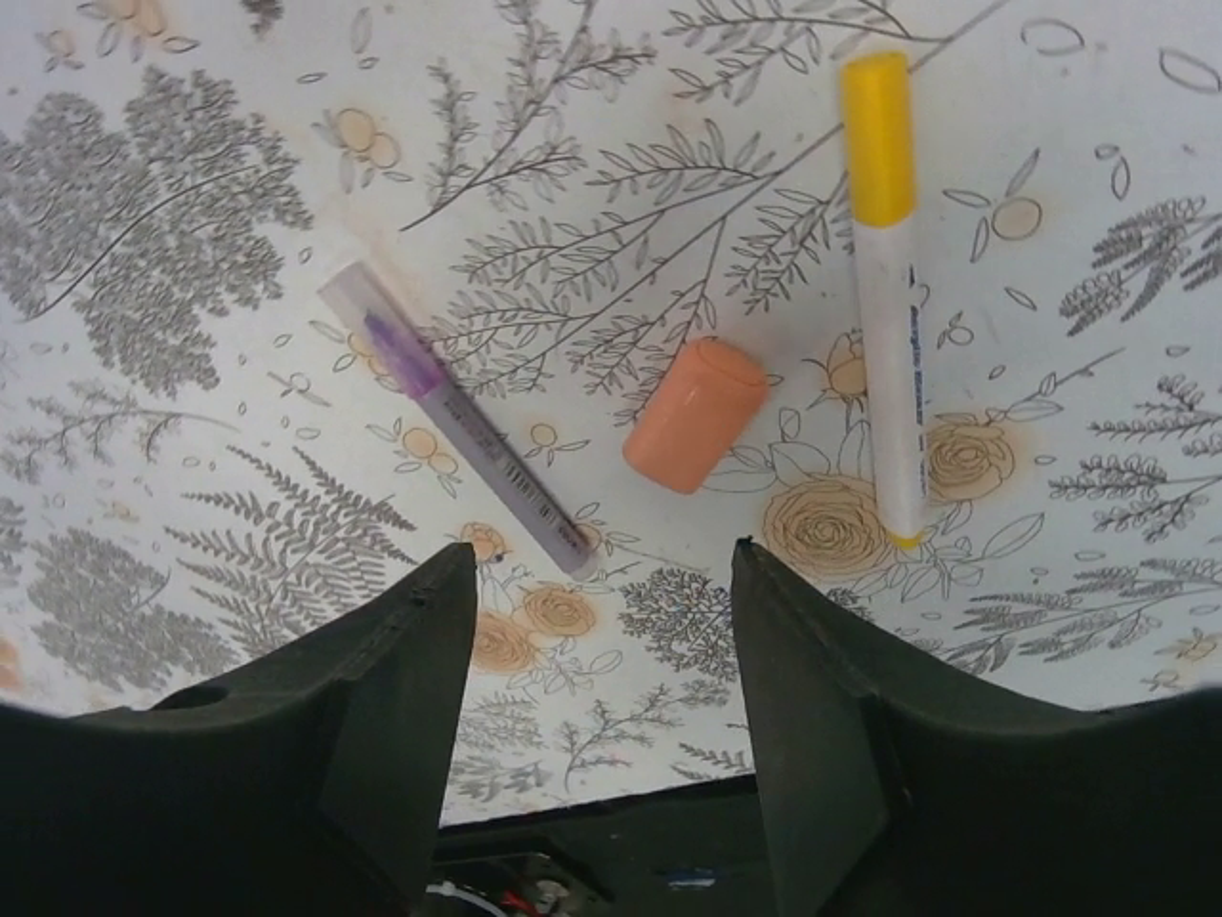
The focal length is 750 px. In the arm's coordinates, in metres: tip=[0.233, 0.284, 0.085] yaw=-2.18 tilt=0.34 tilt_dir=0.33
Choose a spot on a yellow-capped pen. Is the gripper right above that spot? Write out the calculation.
Yellow-capped pen: pixel (871, 81)
Spot straight below the gripper: (663, 419)
Error right in the picture ≈ 0.035 m
Error up in the picture ≈ 0.077 m
Picture right, in the arm's axes = (cos(yaw), sin(yaw)) = (cos(-2.18), sin(-2.18)) = (-0.572, -0.820)
Picture up, in the arm's axes = (-sin(yaw), cos(yaw)) = (0.820, -0.572)
Move = error right × picture right + error up × picture up = 0.035 × (-0.572, -0.820) + 0.077 × (0.820, -0.572) = (0.043, -0.073) m
Goal = tip + move = (0.233, 0.284) + (0.043, -0.073) = (0.276, 0.211) m
Length of the move = √(0.043² + (-0.073)²) = 0.085 m
Lined up (within 0.02 m)? 0.085 ≥ 0.02, so no
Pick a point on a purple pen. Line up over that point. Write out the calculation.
Purple pen: pixel (358, 297)
Spot straight below the gripper: (663, 419)
Error right in the picture ≈ -0.084 m
Error up in the picture ≈ 0.019 m
Picture right, in the arm's axes = (cos(yaw), sin(yaw)) = (cos(-2.18), sin(-2.18)) = (-0.572, -0.820)
Picture up, in the arm's axes = (-sin(yaw), cos(yaw)) = (0.820, -0.572)
Move = error right × picture right + error up × picture up = -0.084 × (-0.572, -0.820) + 0.019 × (0.820, -0.572) = (0.064, 0.058) m
Goal = tip + move = (0.233, 0.284) + (0.064, 0.058) = (0.297, 0.342) m
Length of the move = √(0.064² + 0.058²) = 0.086 m
Lined up to begin with (within 0.02 m)? 0.086 ≥ 0.02, so no
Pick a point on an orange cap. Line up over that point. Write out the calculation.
Orange cap: pixel (715, 386)
Spot straight below the gripper: (663, 419)
Error right in the picture ≈ 0.013 m
Error up in the picture ≈ 0.011 m
Picture right, in the arm's axes = (cos(yaw), sin(yaw)) = (cos(-2.18), sin(-2.18)) = (-0.572, -0.820)
Picture up, in the arm's axes = (-sin(yaw), cos(yaw)) = (0.820, -0.572)
Move = error right × picture right + error up × picture up = 0.013 × (-0.572, -0.820) + 0.011 × (0.820, -0.572) = (0.002, -0.017) m
Goal = tip + move = (0.233, 0.284) + (0.002, -0.017) = (0.235, 0.267) m
Length of the move = √(0.002² + (-0.017)²) = 0.017 m
Lined up to begin with (within 0.02 m)? 0.017 < 0.02, so yes
